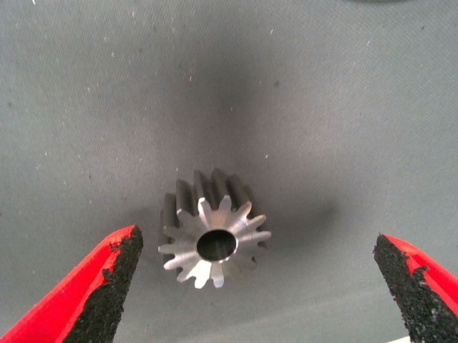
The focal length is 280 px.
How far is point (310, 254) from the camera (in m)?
0.148
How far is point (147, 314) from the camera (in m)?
0.142
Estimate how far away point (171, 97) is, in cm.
10.2
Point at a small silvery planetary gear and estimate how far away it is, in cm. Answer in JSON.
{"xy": [212, 223], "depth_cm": 9.8}
